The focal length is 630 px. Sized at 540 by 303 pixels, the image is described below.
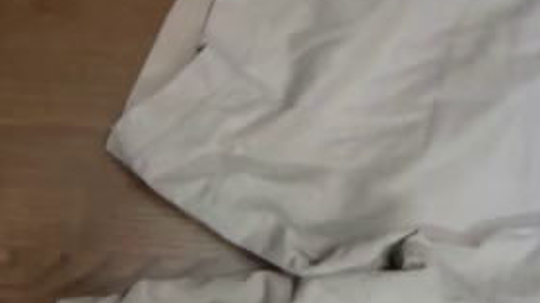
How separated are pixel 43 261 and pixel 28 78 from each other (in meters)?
0.132

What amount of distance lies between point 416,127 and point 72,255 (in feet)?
0.869

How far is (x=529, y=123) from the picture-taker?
1.639 ft

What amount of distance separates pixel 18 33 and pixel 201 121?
148mm

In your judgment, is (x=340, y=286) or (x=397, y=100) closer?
(x=340, y=286)

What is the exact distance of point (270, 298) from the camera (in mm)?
434

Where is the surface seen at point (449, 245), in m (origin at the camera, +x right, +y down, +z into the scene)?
(0.126, 0.068, 0.466)

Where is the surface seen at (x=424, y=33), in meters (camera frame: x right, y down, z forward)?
(0.114, -0.087, 0.501)

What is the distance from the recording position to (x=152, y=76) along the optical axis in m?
0.457

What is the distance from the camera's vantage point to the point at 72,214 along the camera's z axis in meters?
0.423

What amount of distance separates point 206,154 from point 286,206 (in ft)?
0.222

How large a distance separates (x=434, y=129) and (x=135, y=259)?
23.8 centimetres

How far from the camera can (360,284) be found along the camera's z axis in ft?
1.465

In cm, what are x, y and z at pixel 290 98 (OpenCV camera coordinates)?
(1.3, -3.8, 47.1)

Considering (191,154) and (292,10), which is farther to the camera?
(292,10)

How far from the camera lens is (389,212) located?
1.524 ft

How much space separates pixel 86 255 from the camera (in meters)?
0.418

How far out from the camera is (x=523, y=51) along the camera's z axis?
512mm

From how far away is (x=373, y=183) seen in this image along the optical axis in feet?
1.534

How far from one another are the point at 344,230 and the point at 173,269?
0.124 meters
